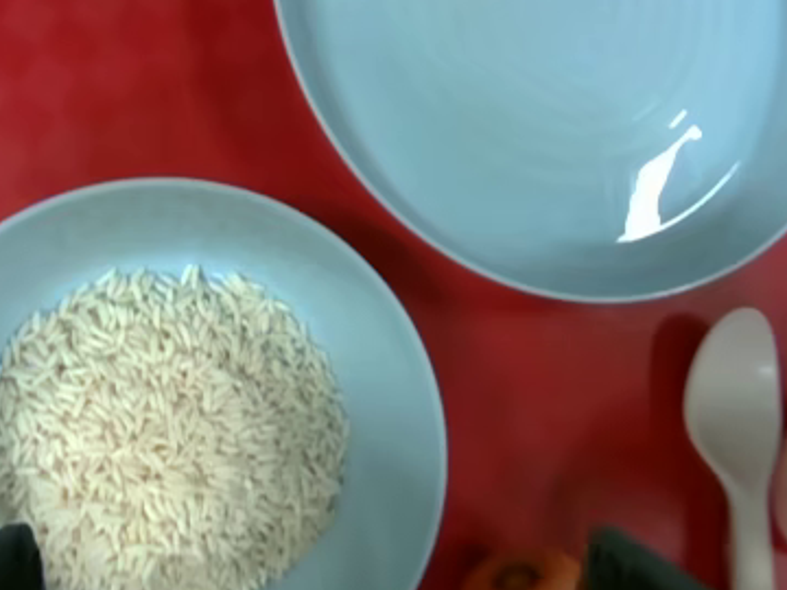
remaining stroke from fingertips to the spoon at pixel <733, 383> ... 11cm
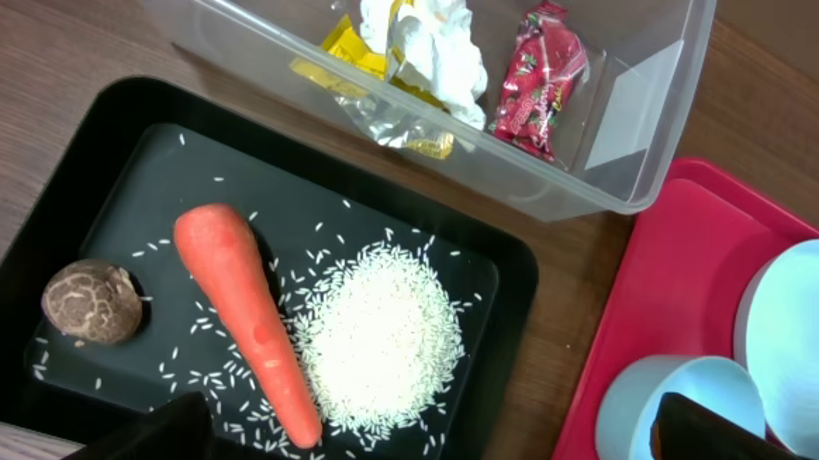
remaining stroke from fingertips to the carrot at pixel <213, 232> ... 15cm
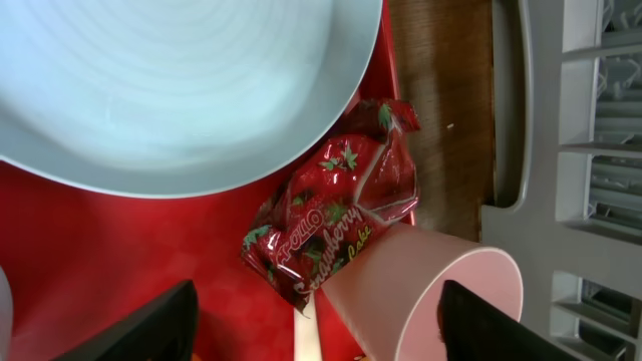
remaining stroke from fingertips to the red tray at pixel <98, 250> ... 4cm
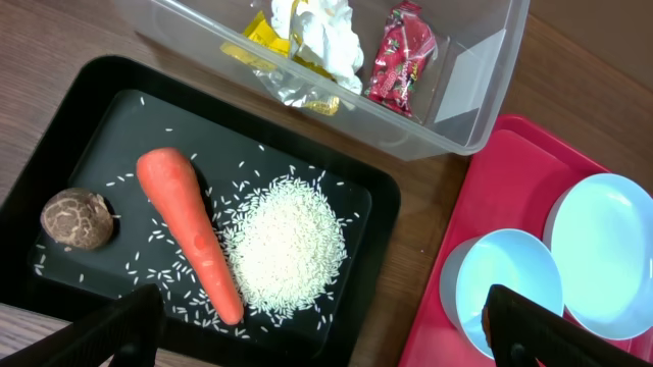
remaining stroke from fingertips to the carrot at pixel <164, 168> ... 15cm
